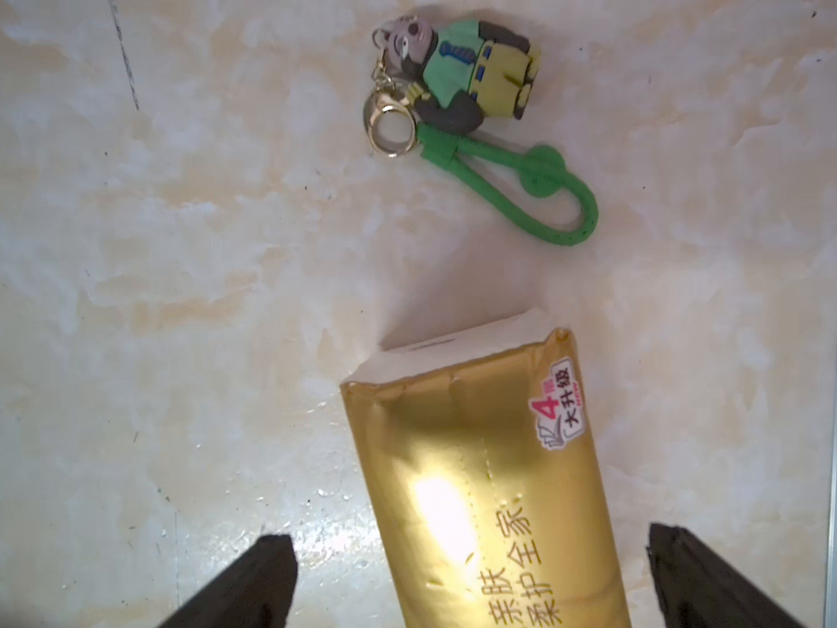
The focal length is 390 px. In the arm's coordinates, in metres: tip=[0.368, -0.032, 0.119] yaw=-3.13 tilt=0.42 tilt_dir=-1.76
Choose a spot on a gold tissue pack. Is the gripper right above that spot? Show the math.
Gold tissue pack: pixel (482, 481)
Spot straight below the gripper: (463, 503)
Offset right in the image ≈ 0.006 m
Offset up in the image ≈ 0.007 m
Image right, in the arm's axes = (cos(yaw), sin(yaw)) = (cos(-3.13), sin(-3.13)) = (-1.000, -0.012)
Image up, in the arm's axes = (-sin(yaw), cos(yaw)) = (0.012, -1.000)
Move = offset right × image right + offset up × image up = 0.006 × (-1.000, -0.012) + 0.007 × (0.012, -1.000) = (-0.006, -0.007) m
Target = tip + move = (0.368, -0.032) + (-0.006, -0.007) = (0.362, -0.039) m
Length of the move = √((-0.006)² + (-0.007)²) = 0.009 m
Lined up (within 0.02 m)? 0.009 < 0.02, so yes
